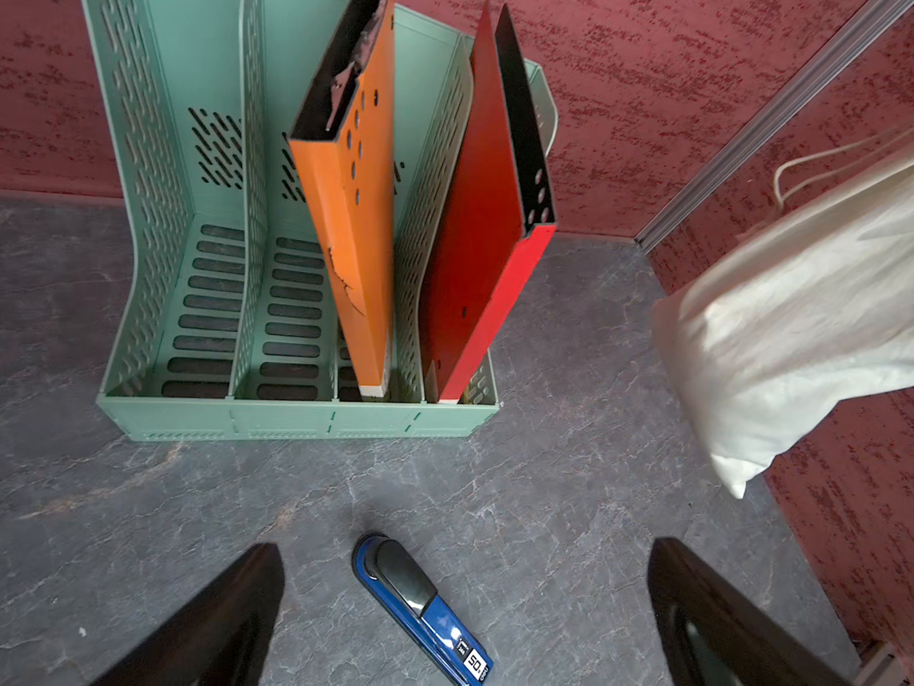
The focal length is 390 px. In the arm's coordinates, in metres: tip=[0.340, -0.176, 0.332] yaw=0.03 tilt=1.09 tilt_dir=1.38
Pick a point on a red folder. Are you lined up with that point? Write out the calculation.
Red folder: at (497, 227)
Where the gripper would land, going straight down: (328, 594)
Error right in the picture ≈ 0.036 m
Error up in the picture ≈ 0.165 m
Picture right, in the arm's axes = (cos(yaw), sin(yaw)) = (cos(0.03), sin(0.03)) = (1.000, 0.030)
Picture up, in the arm's axes = (-sin(yaw), cos(yaw)) = (-0.030, 1.000)
Move = error right * picture right + error up * picture up = 0.036 * (1.000, 0.030) + 0.165 * (-0.030, 1.000) = (0.031, 0.166) m
New position = tip + move = (0.340, -0.176) + (0.031, 0.166) = (0.371, -0.010) m
Length of the move = sqrt(0.031^2 + 0.166^2) = 0.169 m
Lined up (within 0.02 m)? 0.169 >= 0.02, so no
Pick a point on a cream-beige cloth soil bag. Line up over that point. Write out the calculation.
Cream-beige cloth soil bag: at (864, 298)
Where the gripper would land, going straight down: (328, 594)
Error right in the picture ≈ 0.238 m
Error up in the picture ≈ 0.130 m
Picture right, in the arm's axes = (cos(yaw), sin(yaw)) = (cos(0.03), sin(0.03)) = (1.000, 0.030)
Picture up, in the arm's axes = (-sin(yaw), cos(yaw)) = (-0.030, 1.000)
Move = error right * picture right + error up * picture up = 0.238 * (1.000, 0.030) + 0.130 * (-0.030, 1.000) = (0.234, 0.137) m
New position = tip + move = (0.340, -0.176) + (0.234, 0.137) = (0.574, -0.039) m
Length of the move = sqrt(0.234^2 + 0.137^2) = 0.271 m
Lined up before moving (within 0.02 m)? 0.271 >= 0.02, so no
